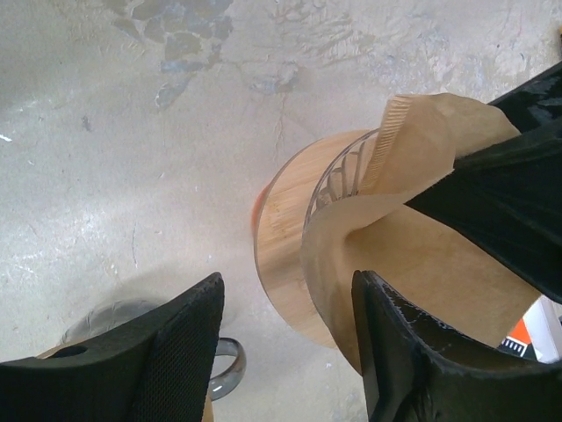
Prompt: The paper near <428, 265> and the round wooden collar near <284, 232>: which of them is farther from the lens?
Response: the round wooden collar

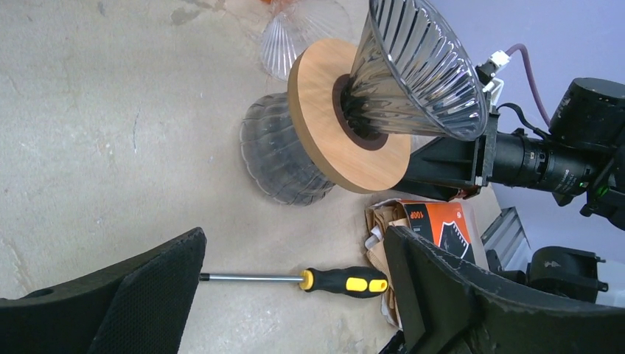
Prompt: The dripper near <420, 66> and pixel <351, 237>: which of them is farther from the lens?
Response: pixel <351, 237>

